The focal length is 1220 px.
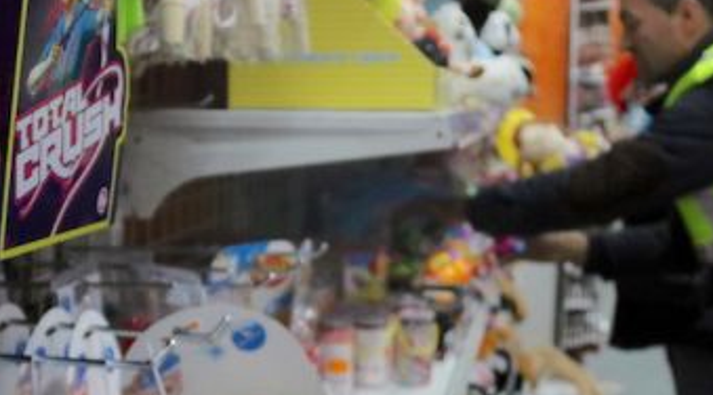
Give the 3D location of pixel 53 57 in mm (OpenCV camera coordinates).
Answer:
(-207, -96, 824)

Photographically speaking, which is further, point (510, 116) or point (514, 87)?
point (510, 116)

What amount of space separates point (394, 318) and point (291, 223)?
584 mm

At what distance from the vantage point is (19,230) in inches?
32.4

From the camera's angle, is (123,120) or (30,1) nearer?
(30,1)

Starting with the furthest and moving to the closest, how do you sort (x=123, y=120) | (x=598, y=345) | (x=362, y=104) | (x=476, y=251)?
(x=598, y=345) > (x=476, y=251) > (x=362, y=104) > (x=123, y=120)

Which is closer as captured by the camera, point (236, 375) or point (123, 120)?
point (123, 120)

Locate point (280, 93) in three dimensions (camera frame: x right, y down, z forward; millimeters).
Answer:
(-114, -156, 1827)

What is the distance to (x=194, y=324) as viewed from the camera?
1.30 metres

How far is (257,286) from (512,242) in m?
1.92

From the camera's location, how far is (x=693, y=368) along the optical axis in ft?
10.0

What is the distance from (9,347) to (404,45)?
1005 millimetres

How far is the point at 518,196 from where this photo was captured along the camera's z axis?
2490 millimetres

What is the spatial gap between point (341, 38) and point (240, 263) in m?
0.48

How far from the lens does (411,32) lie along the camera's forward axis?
2349mm

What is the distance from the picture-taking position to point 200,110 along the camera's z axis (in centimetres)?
174

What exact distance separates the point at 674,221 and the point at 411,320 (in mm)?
1018

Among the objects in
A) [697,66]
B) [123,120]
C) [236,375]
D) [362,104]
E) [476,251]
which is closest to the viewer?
[123,120]

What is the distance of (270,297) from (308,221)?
1.13 meters

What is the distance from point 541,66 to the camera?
21.9 ft

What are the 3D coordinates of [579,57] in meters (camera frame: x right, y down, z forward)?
(1.72, -1.08, 9.60)

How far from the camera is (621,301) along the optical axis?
10.1 ft

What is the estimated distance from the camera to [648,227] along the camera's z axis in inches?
119
